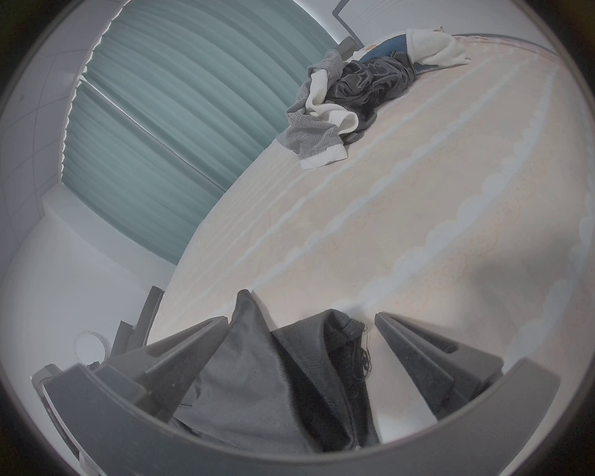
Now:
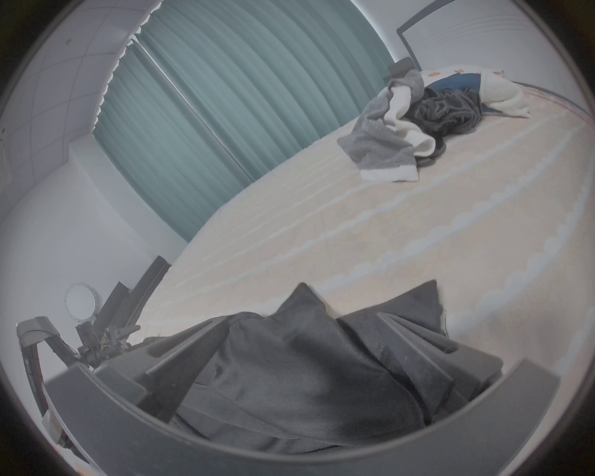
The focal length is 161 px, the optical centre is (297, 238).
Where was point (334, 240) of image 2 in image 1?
[276, 233]
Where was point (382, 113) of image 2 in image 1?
[303, 103]
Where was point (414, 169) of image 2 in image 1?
[341, 148]
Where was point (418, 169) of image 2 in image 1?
[347, 146]
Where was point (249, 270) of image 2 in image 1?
[219, 277]
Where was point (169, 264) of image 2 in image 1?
[163, 291]
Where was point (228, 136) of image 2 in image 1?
[192, 153]
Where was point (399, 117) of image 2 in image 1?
[319, 102]
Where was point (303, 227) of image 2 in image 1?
[256, 227]
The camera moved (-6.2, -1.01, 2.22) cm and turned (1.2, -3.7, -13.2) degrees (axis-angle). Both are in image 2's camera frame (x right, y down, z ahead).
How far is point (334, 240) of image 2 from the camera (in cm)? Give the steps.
In image 1: (276, 233)
Lens distortion: small
With the camera's turn undone = (276, 233) rotated by (-1.2, 3.7, 13.2) degrees = (288, 233)
Shift in x = 288 - 334 = -46 px
Pixels from centre = 288 - 297 = -9 px
Depth = (focal length * move right - pixels from centre * move ahead) / shift = (161 * (-6.2) - (-9) * 2.22) / (-46) = (-998.2 - (-19.98)) / (-46) = -978.22 / (-46) = 21.3 cm
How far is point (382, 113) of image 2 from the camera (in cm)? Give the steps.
In image 1: (303, 103)
Lens distortion: too large to triangulate
Estimated depth ~ 19.6 cm
